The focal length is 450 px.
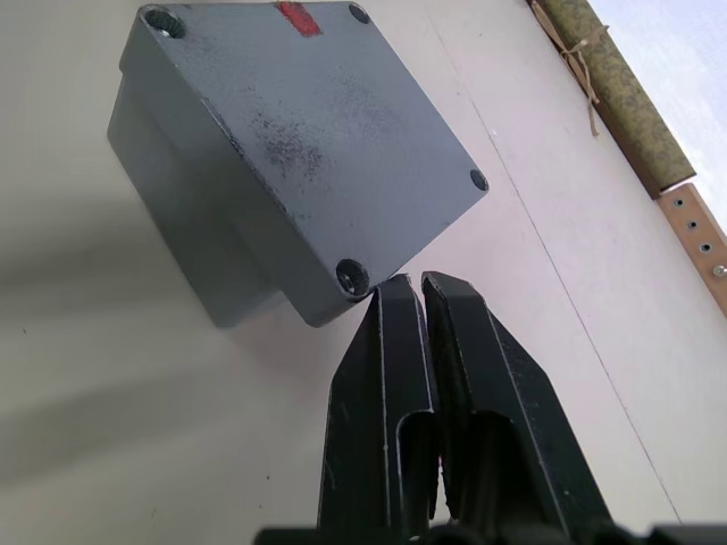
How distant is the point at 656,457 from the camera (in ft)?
0.750

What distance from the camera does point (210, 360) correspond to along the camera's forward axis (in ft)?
0.362

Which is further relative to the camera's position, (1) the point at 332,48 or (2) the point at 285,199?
(1) the point at 332,48

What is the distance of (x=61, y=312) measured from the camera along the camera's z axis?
9.5cm

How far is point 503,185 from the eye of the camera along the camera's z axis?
0.255 meters

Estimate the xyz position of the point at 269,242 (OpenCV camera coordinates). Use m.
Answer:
(-0.019, -0.006, 0.088)

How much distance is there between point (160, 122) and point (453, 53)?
9.78 inches

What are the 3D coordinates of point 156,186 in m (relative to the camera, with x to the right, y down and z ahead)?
(-0.052, -0.021, 0.110)

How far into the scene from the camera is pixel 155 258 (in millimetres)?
114

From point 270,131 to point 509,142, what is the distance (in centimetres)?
23.3

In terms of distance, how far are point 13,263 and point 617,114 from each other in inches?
21.13

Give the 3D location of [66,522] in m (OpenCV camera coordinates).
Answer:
(-0.055, 0.046, 0.081)

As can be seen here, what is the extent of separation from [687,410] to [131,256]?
32.4 cm

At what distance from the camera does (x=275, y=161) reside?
8.6 centimetres

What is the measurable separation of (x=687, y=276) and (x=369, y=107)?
43.2 cm

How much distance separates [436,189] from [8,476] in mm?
107

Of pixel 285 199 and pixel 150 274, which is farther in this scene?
pixel 150 274

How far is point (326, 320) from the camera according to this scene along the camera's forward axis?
0.089 meters

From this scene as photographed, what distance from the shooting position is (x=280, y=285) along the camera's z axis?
9.1 cm

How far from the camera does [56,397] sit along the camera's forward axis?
8.7cm
